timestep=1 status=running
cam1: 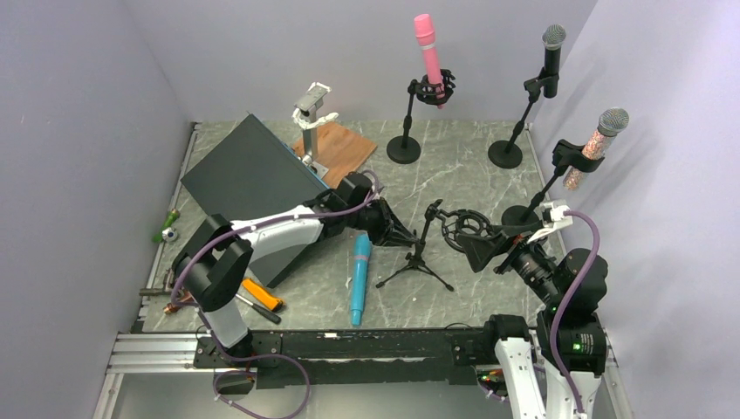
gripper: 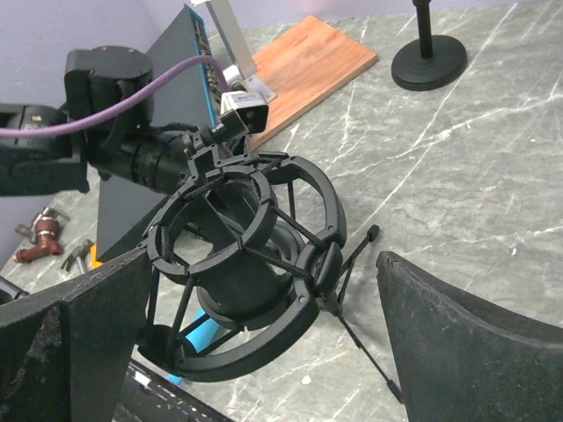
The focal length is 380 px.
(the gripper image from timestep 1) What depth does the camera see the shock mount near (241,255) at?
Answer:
0.143 m
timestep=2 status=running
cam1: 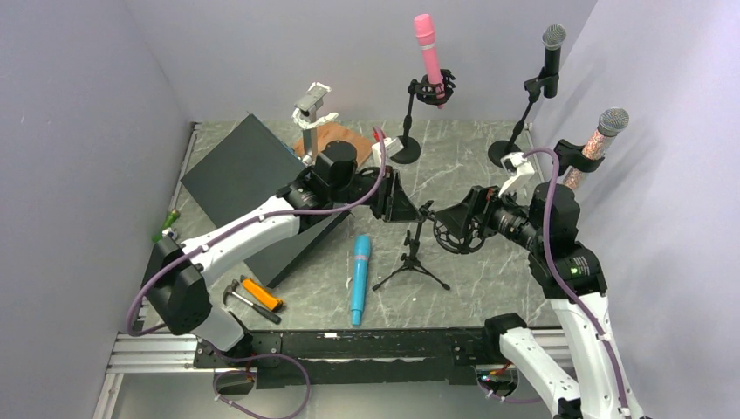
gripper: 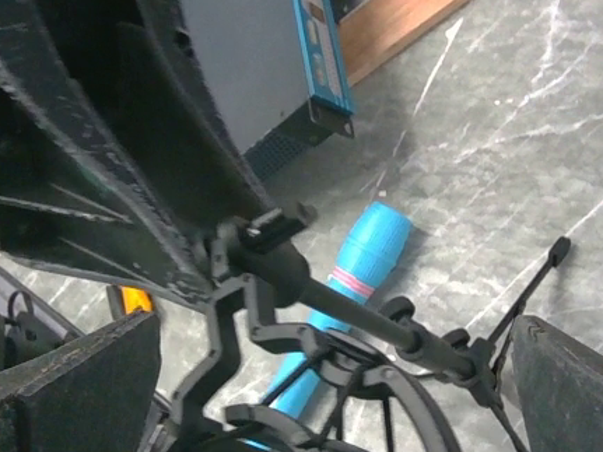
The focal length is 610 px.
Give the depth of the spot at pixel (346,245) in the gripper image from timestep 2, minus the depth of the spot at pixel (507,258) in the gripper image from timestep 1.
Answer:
0.068 m
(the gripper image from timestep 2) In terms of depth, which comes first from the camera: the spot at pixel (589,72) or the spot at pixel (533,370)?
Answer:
The spot at pixel (533,370)
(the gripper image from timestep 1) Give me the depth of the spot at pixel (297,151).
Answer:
0.607 m
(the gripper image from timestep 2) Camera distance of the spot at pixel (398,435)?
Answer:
0.441 m
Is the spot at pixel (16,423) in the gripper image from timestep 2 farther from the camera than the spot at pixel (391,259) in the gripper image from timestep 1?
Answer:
No
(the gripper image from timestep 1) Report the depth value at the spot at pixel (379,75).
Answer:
0.626 m
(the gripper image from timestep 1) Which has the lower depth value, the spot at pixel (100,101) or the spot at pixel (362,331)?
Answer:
The spot at pixel (100,101)
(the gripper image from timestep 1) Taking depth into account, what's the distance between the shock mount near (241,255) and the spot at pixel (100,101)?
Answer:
0.228 m
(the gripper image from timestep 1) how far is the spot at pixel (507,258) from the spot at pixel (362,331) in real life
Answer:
0.173 m
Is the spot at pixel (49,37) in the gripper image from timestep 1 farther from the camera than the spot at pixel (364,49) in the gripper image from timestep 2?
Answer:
Yes
